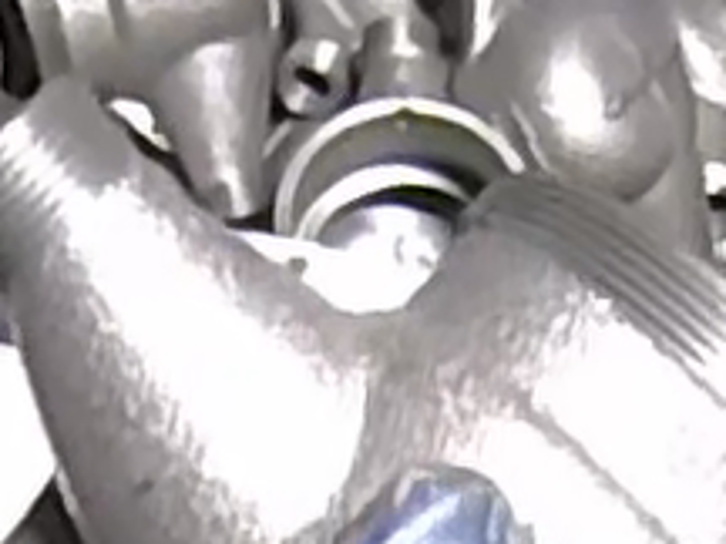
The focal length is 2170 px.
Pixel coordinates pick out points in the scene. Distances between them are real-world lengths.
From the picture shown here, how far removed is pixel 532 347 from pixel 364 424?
0.022 metres

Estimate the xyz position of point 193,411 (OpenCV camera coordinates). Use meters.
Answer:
(-0.020, 0.016, 0.262)

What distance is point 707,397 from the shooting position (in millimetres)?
259

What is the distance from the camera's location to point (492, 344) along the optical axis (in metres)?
0.266

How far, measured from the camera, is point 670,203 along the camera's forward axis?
0.710 m

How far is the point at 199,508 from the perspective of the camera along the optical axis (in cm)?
26.0

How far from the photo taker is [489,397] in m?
0.260

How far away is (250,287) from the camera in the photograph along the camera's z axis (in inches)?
10.62

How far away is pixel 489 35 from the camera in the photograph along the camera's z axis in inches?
27.84

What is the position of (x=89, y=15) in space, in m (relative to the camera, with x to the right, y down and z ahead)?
(-0.085, -0.081, 0.693)

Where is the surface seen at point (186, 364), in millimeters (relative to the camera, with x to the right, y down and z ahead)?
(-21, 11, 264)

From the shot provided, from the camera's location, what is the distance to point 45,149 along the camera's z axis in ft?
0.865

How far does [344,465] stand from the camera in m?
0.259
